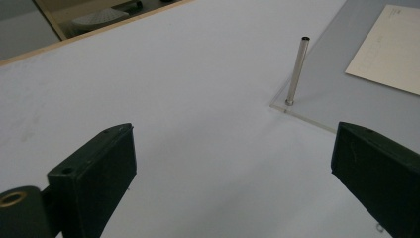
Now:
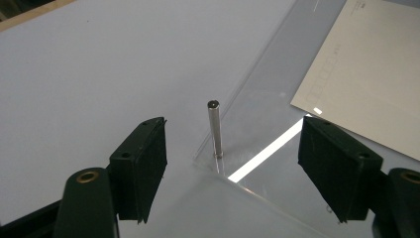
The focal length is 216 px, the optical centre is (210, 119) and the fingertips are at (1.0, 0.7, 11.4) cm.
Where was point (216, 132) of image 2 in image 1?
[295, 75]
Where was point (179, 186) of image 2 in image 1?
[259, 122]
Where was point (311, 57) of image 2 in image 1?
[358, 43]
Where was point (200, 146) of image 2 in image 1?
[274, 97]
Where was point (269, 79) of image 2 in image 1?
[325, 57]
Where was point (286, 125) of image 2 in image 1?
[343, 87]
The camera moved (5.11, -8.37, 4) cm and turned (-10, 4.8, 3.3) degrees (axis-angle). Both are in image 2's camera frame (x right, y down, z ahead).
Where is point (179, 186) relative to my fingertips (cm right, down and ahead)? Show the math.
Same point in image 1: (259, 122)
Lens distortion: small
Without the rotation = (259, 122) rotated by (10, -4.8, -3.3) degrees = (240, 82)
Parallax in y = 82 − 186 = -104 px
Pixels from centre = 82 − 119 = -37 px
Depth = (focal length × move down − pixels from centre × move ahead) / parallax = (216 × (-8.37) − (-37) × 4) / (-104) = (-1807.92 − (-148)) / (-104) = -1659.92 / (-104) = 16.0 cm
Right of the camera = (x − centre x) × depth / focal length = (179 − 210) × 16.0 / 216 = -2.3 cm
Down from the camera = (y − centre y) × depth / focal length = (186 − 119) × 16.0 / 216 = 5.0 cm
From the fingertips = (right, down, depth) − fingertips = (-2.3, 5.0, 16.0) − (1.0, 0.7, 11.4) = (-3.3, 4.3, 4.6) cm
If I closed now, would that point be between the fingertips? no
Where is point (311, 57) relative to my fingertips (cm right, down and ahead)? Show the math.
Same point in image 1: (358, 43)
Lens distortion: small
Without the rotation = (358, 43) rotated by (10, -4.8, -3.3) degrees = (338, -6)
Parallax in y = -6 − 57 = -63 px
Pixels from centre = -6 − 119 = -125 px
Depth = (focal length × move down − pixels from centre × move ahead) / parallax = (216 × (-8.37) − (-125) × 4) / (-63) = (-1807.92 − (-500)) / (-63) = -1307.92 / (-63) = 20.8 cm
Right of the camera = (x − centre x) × depth / focal length = (311 − 210) × 20.8 / 216 = 9.7 cm
Down from the camera = (y − centre y) × depth / focal length = (57 − 119) × 20.8 / 216 = -6.0 cm
From the fingertips = (right, down, depth) − fingertips = (9.7, -6.0, 20.8) − (1.0, 0.7, 11.4) = (8.7, -6.7, 9.4) cm
If I closed now, would that point be between the fingertips? no
